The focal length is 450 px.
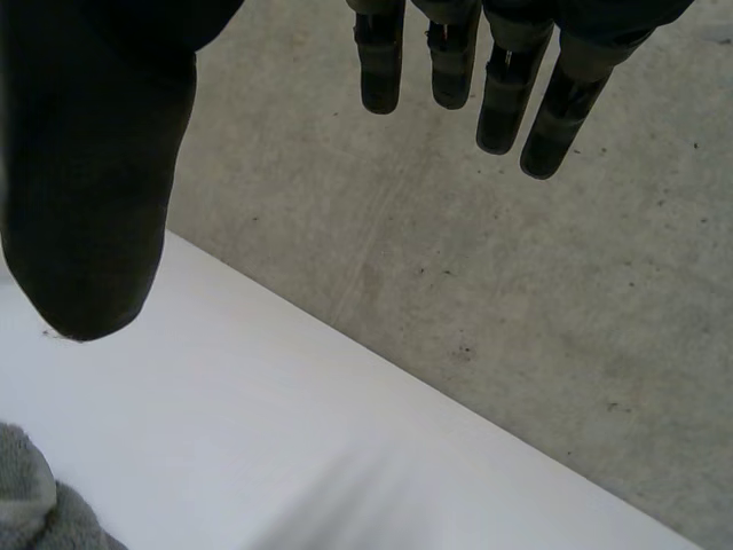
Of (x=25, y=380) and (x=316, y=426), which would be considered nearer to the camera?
(x=25, y=380)

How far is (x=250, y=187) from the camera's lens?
0.799 metres

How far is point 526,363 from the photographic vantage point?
0.640m

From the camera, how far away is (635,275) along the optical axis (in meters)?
0.582

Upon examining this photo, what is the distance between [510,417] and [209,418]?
0.436 m

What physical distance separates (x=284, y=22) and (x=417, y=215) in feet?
1.322

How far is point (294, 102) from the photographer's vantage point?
0.754m

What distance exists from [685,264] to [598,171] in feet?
0.517

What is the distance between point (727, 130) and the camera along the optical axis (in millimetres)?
537

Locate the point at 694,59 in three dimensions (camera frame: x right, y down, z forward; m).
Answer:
(0.405, -0.259, 0.545)

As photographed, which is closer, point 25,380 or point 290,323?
point 25,380

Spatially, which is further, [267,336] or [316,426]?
[267,336]

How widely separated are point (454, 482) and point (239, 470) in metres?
0.232

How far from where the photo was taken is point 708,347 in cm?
55.6

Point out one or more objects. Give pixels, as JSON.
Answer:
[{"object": "towel", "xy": [34, 509]}]

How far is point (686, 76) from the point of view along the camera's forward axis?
549 millimetres

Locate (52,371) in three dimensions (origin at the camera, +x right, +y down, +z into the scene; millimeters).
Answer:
(-262, 85, 377)

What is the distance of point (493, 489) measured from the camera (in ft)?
1.616
